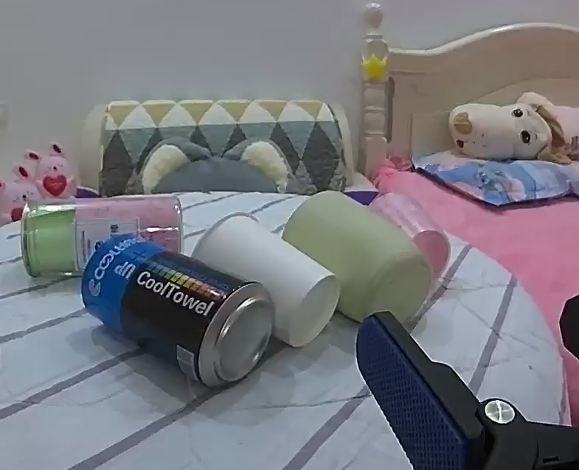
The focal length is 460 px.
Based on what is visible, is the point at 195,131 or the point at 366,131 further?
the point at 366,131

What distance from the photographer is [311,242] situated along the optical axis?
1.063 ft

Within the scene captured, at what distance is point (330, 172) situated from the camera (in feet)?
3.953

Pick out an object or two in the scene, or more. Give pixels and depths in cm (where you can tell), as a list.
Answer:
- pale green cup (362, 264): 29.5 cm
- blue-black CoolTowel can (181, 308): 23.0 cm
- green-pink canister (96, 230)
- pink cup (414, 230)
- patterned cushion (222, 146): 115.5 cm
- white paper cup (270, 282): 27.6 cm

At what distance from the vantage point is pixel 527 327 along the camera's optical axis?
0.307 m

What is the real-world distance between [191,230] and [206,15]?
0.982m

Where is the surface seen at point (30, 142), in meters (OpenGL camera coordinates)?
(-0.819, 0.291, -1.263)

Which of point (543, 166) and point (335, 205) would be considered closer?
point (335, 205)

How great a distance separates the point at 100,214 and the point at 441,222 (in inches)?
32.22

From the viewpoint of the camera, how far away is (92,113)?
116.2 cm

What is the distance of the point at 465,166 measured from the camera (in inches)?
46.61

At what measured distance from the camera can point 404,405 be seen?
0.310 ft

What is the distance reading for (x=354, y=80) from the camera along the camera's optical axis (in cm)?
133.9

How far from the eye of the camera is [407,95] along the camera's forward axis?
135.2cm

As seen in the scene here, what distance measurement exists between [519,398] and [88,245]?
1.059ft

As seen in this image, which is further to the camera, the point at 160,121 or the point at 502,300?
the point at 160,121

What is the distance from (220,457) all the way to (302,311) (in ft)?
0.346

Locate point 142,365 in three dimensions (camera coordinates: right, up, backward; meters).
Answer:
(-0.083, -0.079, -0.252)
